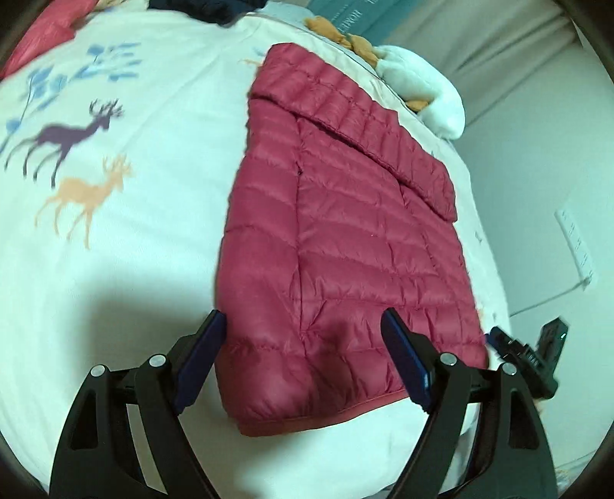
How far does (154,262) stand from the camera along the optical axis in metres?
0.118

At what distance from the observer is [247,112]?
0.232m

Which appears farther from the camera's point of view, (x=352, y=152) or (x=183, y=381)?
(x=352, y=152)

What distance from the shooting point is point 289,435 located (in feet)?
0.368

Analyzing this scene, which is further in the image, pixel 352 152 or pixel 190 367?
pixel 352 152

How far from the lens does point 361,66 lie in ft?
1.697

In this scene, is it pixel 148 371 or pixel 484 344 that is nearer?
pixel 148 371

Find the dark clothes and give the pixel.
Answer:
[207, 9]

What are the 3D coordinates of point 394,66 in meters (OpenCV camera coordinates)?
(0.324, -0.654, 0.610)

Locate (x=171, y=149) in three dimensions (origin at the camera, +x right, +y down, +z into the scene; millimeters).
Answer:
(-107, -80, 157)

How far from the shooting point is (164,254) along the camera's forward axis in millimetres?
123

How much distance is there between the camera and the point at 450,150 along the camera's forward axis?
740 millimetres

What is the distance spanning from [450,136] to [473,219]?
35.8 centimetres

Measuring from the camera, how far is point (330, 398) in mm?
112

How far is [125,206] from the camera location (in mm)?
118

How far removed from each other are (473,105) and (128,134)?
1836 millimetres

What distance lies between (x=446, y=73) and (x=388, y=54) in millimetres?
754

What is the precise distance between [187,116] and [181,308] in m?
0.178
